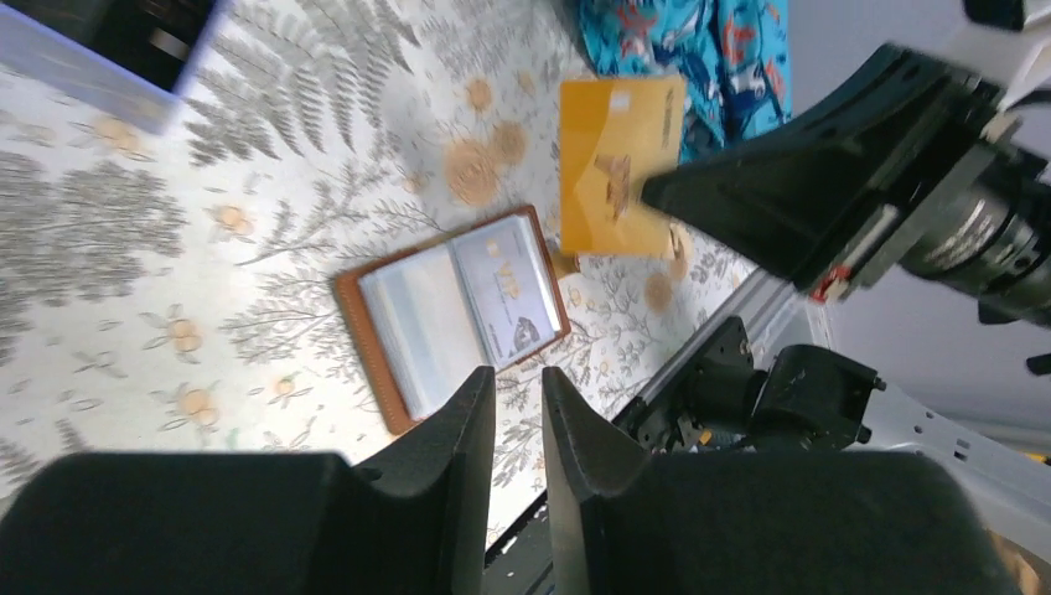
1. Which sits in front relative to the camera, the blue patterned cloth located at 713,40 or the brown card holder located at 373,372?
the brown card holder
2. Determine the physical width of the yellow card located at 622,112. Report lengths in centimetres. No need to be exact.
approx. 5 cm
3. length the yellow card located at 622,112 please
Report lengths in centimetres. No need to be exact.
approx. 8 cm
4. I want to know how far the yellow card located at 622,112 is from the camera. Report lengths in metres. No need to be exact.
approx. 0.24 m
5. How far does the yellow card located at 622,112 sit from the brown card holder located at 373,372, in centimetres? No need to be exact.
approx. 20 cm
